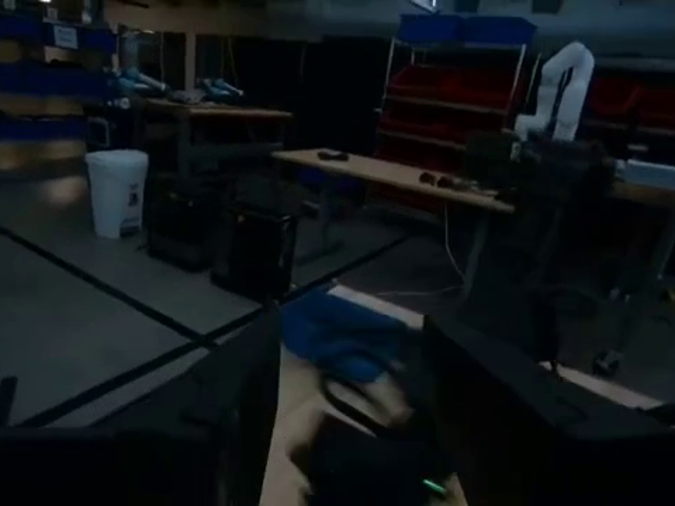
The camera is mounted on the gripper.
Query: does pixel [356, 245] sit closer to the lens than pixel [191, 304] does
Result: no
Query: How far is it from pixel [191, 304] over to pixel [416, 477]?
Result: ~244 cm
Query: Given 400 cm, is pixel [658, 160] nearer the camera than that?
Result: yes
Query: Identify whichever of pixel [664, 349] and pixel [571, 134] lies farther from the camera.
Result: pixel [664, 349]
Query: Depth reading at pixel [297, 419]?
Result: ~61 cm
